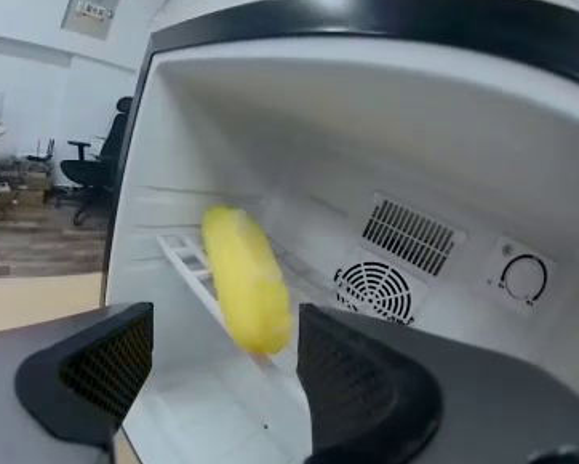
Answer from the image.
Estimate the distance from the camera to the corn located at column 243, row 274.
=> 141 millimeters.
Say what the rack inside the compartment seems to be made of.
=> White plastic or coated wire
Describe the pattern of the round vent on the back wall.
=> Concentric rings of curved slots
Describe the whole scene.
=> A gripper with two dark, padded fingers is reaching toward a long yellow object resting on a white rack inside an open white compartment that looks like a small fridge. Vents are visible on the compartment's back wall. Outside it, to the left, there is a room with a black office chair and a wood-look floor.
